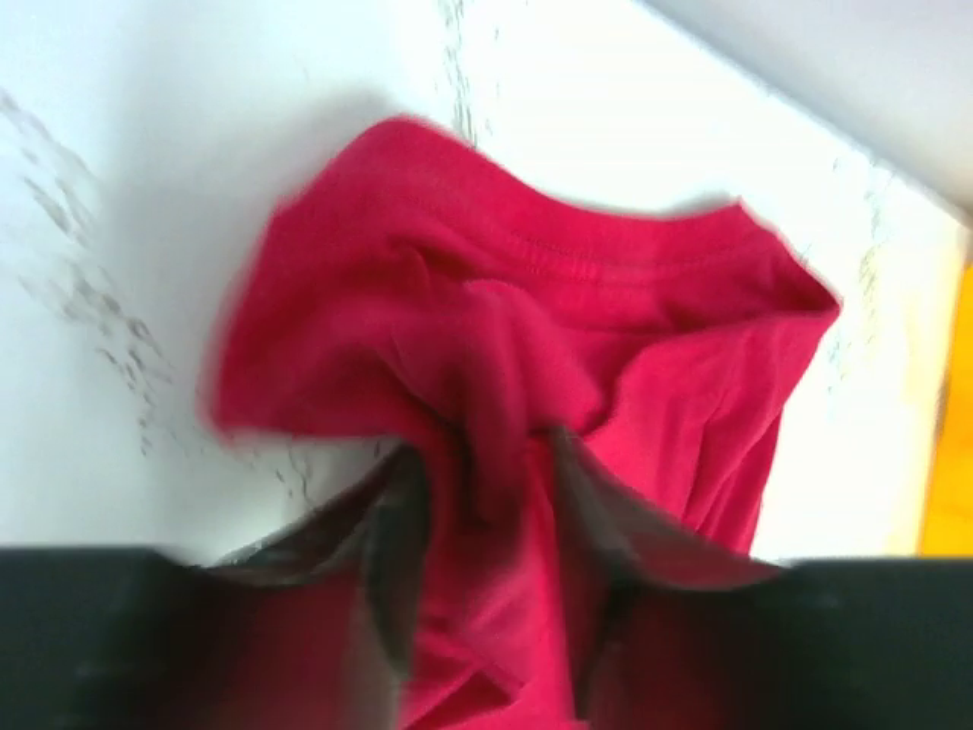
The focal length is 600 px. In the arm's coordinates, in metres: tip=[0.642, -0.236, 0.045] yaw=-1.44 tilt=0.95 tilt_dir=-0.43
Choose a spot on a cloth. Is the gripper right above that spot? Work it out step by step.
Cloth: at (431, 303)
Where the gripper would land: (488, 441)
Gap right in the picture ≈ -0.014 m
Gap up in the picture ≈ 0.034 m
Picture right, in the arm's axes = (cos(yaw), sin(yaw)) = (cos(-1.44), sin(-1.44)) = (0.130, -0.991)
Picture up, in the arm's axes = (-sin(yaw), cos(yaw)) = (0.991, 0.130)
Move = gap right · picture right + gap up · picture up = -0.014 · (0.130, -0.991) + 0.034 · (0.991, 0.130) = (0.032, 0.018) m
Goal = tip + move = (0.642, -0.236) + (0.032, 0.018) = (0.674, -0.218) m
Length of the move = √(0.032² + 0.018²) = 0.037 m
Lined up (within 0.02 m)? 0.037 ≥ 0.02, so no
